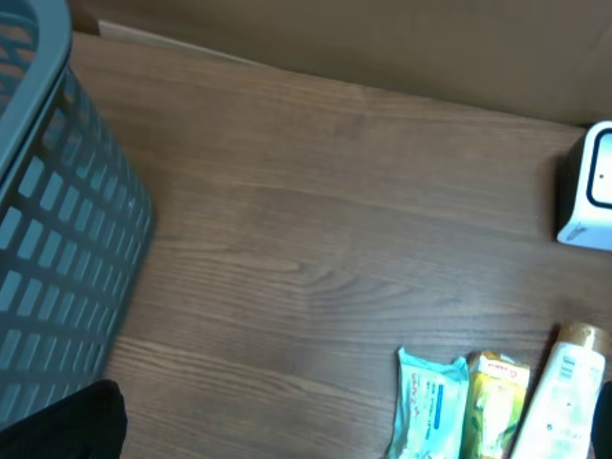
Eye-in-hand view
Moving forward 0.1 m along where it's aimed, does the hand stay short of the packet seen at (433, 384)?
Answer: Yes
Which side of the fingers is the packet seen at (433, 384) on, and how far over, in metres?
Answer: Right: 0.083 m
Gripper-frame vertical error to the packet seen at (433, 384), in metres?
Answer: Down: 0.245 m
